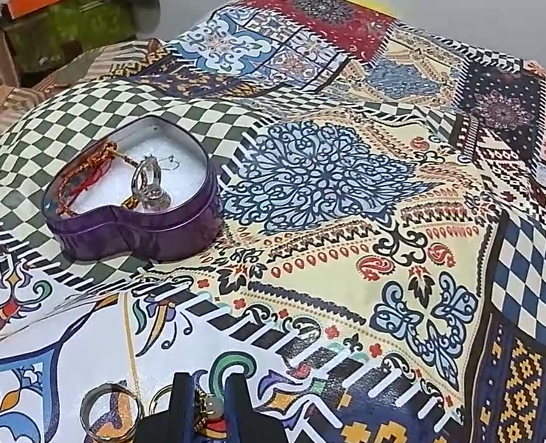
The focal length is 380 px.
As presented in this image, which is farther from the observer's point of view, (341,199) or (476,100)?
(476,100)

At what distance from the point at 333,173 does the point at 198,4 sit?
4.956 ft

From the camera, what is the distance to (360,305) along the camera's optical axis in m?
0.138

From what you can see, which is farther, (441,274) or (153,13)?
(153,13)

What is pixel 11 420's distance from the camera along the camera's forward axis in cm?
9.5

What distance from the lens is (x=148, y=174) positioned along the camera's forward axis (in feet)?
0.682

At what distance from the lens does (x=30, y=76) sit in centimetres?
142.1

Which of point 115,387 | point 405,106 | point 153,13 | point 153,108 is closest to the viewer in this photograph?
point 115,387

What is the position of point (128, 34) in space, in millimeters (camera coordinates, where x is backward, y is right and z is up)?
(-1535, -619, 916)

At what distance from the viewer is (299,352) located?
0.128 m

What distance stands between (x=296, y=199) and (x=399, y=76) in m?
0.418

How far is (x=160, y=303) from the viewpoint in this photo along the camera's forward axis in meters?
0.141

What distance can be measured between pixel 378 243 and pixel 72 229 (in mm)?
151

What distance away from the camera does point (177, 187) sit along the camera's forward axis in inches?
7.87

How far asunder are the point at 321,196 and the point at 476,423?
0.146 metres

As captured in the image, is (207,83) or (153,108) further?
(207,83)

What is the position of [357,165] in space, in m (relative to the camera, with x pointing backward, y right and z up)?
(-0.239, 0.055, 0.037)

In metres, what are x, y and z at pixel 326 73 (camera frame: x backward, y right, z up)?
(-0.490, 0.079, 0.204)

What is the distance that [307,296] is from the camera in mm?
142

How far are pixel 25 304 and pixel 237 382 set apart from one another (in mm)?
136

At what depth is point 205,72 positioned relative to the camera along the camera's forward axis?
432mm

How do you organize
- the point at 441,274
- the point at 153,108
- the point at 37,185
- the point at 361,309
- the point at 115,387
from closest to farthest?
the point at 115,387
the point at 361,309
the point at 441,274
the point at 37,185
the point at 153,108

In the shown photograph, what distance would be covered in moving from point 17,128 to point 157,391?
298mm
